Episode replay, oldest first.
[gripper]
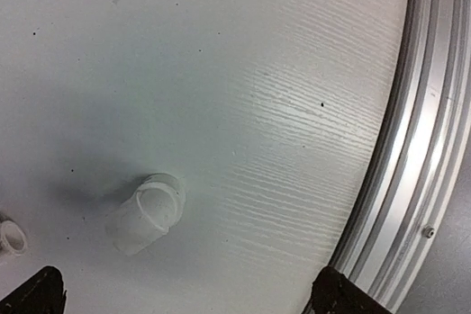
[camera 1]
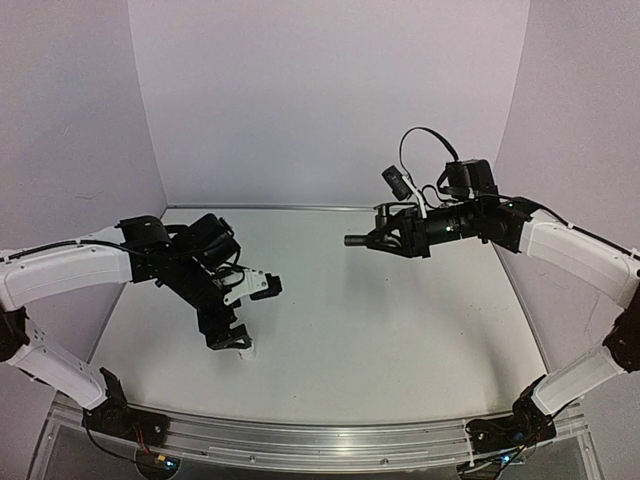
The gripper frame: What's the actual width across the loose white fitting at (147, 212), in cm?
About 3.3 centimeters, judging by the image.
